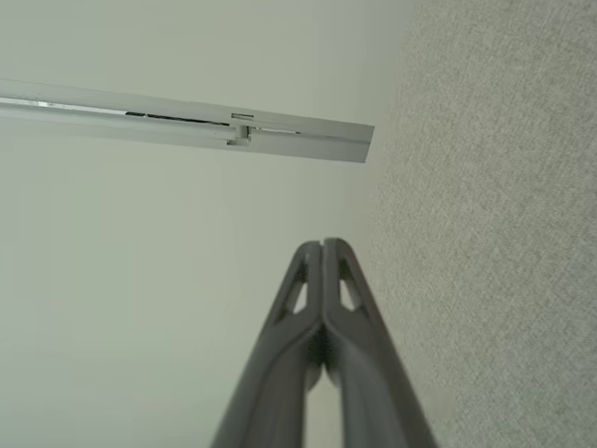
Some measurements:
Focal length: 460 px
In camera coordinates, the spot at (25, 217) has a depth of 711 mm.
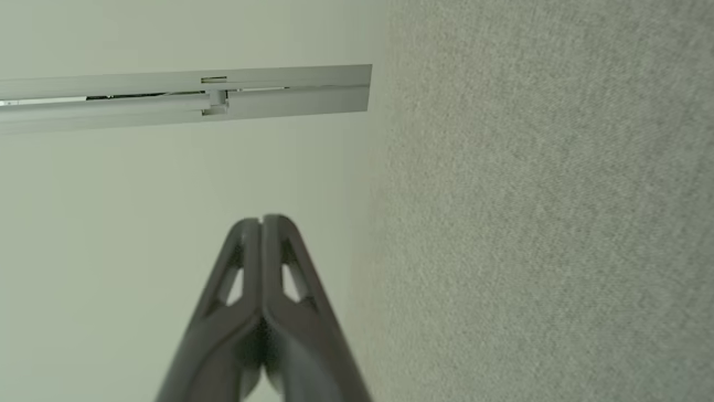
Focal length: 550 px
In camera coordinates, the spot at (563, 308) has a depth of 211 mm.
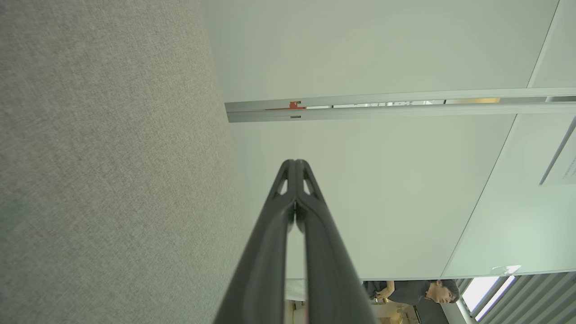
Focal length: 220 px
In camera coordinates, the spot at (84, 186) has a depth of 145 mm.
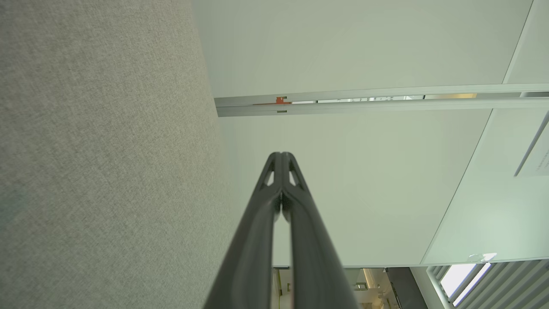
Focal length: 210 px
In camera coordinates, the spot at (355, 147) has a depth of 737 mm.
